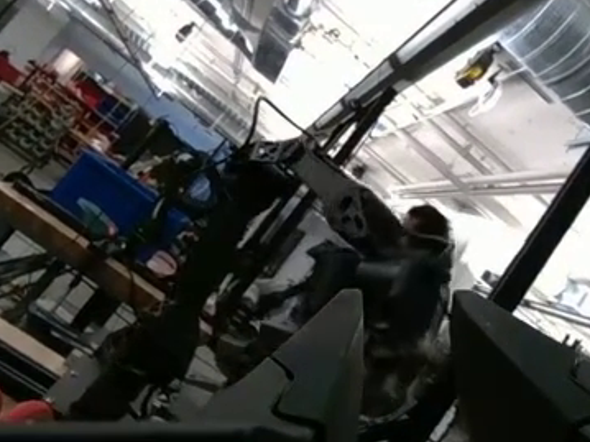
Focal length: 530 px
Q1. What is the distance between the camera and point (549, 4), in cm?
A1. 222.6cm

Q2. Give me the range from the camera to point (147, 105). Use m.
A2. 5.522m

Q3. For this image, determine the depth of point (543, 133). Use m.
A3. 3.625m

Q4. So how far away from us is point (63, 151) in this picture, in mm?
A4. 5392mm

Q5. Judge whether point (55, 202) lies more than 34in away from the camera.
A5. yes

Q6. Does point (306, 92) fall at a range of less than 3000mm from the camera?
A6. no

